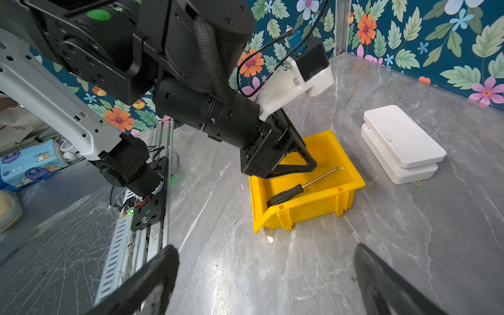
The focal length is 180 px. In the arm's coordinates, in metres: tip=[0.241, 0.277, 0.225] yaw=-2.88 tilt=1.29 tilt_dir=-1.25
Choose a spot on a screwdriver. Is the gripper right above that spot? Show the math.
Screwdriver: pixel (281, 196)
Going straight down, the gripper lands at: (296, 312)
Offset right in the picture ≈ -0.002 m
Offset up in the picture ≈ 0.144 m
Picture right, in the arm's axes = (cos(yaw), sin(yaw)) = (cos(-2.88), sin(-2.88)) = (-0.966, -0.259)
Picture up, in the arm's axes = (-sin(yaw), cos(yaw)) = (0.259, -0.966)
Move = offset right × picture right + offset up × picture up = -0.002 × (-0.966, -0.259) + 0.144 × (0.259, -0.966) = (0.039, -0.139) m
Target = tip + move = (0.241, 0.277) + (0.039, -0.139) = (0.280, 0.138) m
Length of the move = √(0.039² + (-0.139)²) = 0.144 m
Lined up (within 0.02 m)? 0.144 ≥ 0.02, so no
